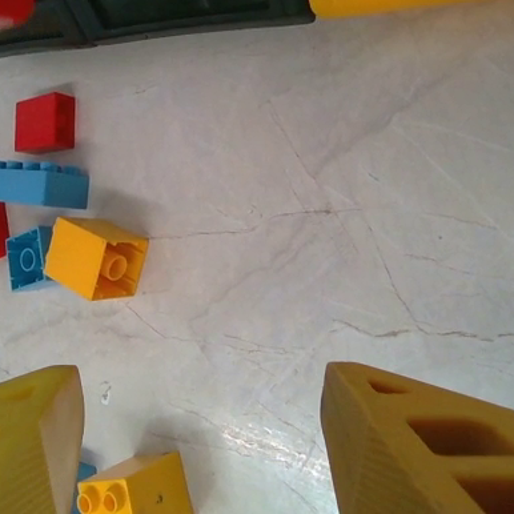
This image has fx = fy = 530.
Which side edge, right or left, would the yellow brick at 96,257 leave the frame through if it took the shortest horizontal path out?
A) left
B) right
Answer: A
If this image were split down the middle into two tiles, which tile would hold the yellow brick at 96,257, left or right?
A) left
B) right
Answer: A
